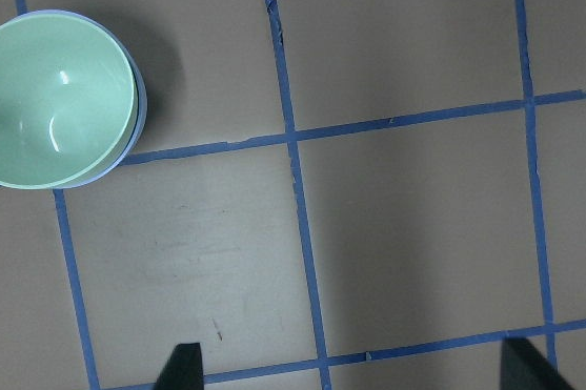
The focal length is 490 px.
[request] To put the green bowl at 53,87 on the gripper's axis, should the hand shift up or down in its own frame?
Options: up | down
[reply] up
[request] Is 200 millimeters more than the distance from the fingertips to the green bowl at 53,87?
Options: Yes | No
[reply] No
